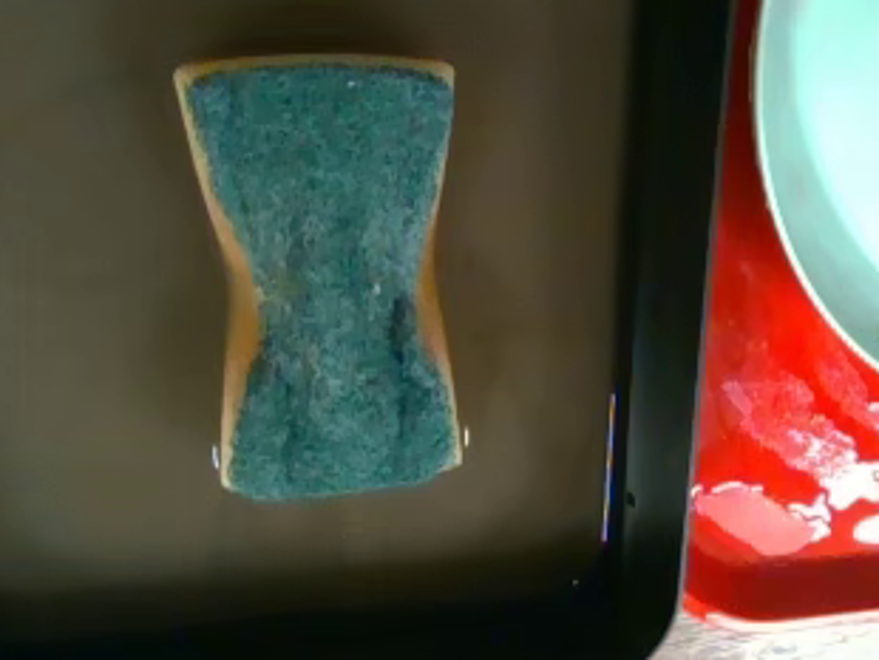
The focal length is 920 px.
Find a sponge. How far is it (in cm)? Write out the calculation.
Position in the image: (321, 273)
Edges: (313, 59), (347, 494)
Apparent span = sqrt((347 - 313)**2 + (494 - 59)**2) = 436 px
Real span ~ 9.0 cm
Depth = focal length * real span / apparent span = 920 * 9.0 / 436 = 19.0 cm
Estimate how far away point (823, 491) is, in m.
0.27
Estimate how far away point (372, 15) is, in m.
0.20
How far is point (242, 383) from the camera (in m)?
0.20
